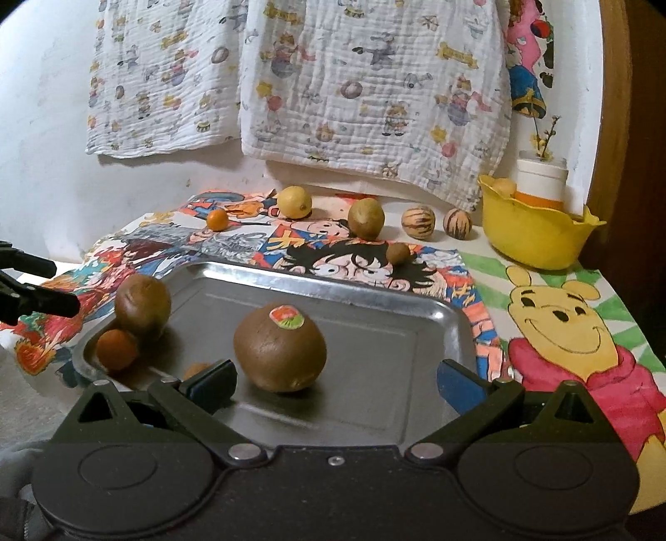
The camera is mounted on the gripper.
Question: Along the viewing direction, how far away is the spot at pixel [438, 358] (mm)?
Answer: 232 mm

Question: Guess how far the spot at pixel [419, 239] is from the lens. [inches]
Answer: 18.3 in

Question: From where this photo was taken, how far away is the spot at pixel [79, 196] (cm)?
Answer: 68.8 cm

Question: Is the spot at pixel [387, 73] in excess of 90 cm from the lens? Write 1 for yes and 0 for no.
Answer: 0

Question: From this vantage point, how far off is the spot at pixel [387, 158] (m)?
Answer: 0.498 m

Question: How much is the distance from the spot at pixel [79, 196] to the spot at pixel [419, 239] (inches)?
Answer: 38.5 in

